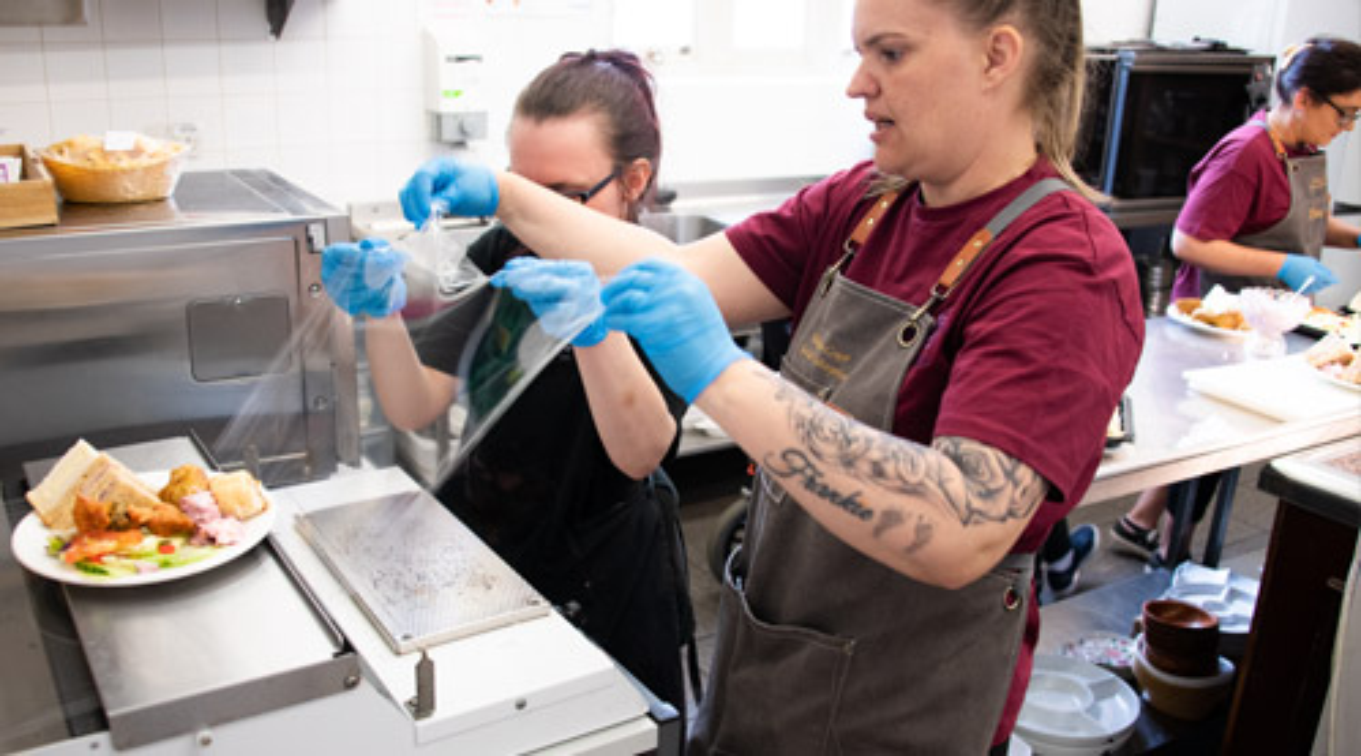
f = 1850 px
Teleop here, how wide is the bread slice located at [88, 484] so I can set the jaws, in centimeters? I'd estimate 12.2 cm.
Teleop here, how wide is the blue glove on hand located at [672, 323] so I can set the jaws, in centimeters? I'd estimate 8.2 cm.
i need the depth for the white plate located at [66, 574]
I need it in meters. I'd estimate 1.805 m.
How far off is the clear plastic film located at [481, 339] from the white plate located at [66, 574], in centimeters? That's roughly 52.9 cm.
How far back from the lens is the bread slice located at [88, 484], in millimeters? I'd say 1918 mm.
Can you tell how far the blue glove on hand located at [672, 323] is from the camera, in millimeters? 1739 mm, roughly.
